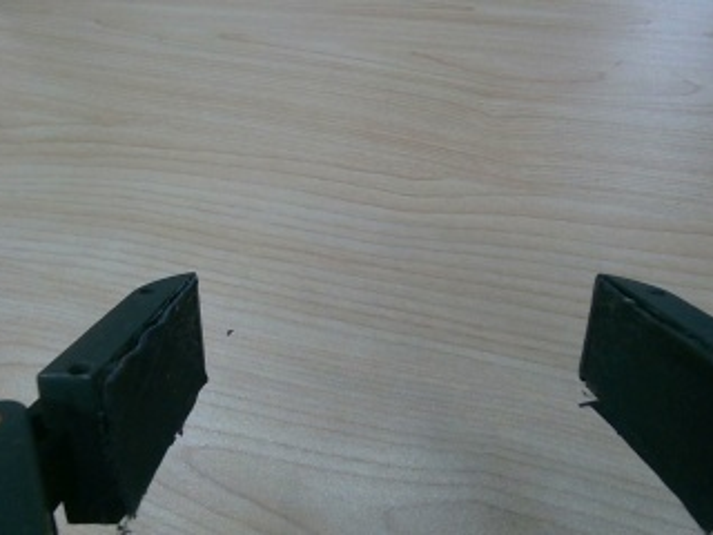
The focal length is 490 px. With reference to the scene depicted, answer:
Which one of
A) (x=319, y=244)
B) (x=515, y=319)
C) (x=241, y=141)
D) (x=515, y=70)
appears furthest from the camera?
(x=515, y=70)

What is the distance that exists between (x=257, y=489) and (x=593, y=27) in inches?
11.25

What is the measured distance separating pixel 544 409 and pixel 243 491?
0.09 metres

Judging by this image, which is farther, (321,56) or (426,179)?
(321,56)

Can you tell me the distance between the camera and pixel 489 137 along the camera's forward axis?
0.704 feet

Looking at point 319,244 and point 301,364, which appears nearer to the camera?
point 301,364

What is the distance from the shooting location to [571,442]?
13.4 centimetres

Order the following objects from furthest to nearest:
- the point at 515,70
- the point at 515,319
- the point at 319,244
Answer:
the point at 515,70
the point at 319,244
the point at 515,319

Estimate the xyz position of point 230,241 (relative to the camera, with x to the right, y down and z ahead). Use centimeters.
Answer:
(-4.8, -1.0, 18.4)

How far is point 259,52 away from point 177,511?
0.23 meters

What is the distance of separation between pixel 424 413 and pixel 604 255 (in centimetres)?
8.8

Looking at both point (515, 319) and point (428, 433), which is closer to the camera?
point (428, 433)

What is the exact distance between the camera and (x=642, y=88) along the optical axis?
232 mm

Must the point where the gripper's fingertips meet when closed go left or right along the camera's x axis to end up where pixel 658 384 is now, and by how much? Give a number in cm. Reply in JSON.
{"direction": "right", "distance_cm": 4.2}

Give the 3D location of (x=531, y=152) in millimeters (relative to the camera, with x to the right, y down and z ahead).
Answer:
(75, -49, 207)

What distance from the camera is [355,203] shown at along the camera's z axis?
0.19m

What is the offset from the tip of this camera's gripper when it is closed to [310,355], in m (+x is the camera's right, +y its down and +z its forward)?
(-0.022, 0.021, 0.041)

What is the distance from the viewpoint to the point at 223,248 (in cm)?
18.2

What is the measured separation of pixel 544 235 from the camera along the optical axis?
7.04 inches

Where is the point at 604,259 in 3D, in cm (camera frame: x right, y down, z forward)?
(8.7, -0.3, 17.1)

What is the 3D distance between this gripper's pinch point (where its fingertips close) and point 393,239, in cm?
7.1

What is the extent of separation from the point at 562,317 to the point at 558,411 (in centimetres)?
3.2

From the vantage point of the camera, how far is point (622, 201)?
0.615 ft

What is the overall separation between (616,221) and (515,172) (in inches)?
1.67

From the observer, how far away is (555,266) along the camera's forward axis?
170mm

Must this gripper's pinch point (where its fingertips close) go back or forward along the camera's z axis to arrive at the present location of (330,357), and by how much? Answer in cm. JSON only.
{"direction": "forward", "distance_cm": 4.0}

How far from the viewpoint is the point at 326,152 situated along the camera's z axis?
21.4 cm
